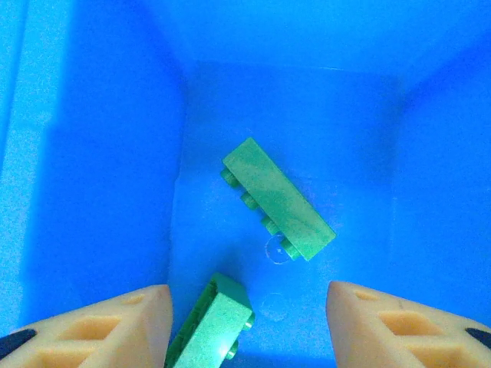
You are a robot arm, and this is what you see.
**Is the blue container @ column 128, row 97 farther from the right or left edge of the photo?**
right

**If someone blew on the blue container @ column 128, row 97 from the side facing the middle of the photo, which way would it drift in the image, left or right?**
left

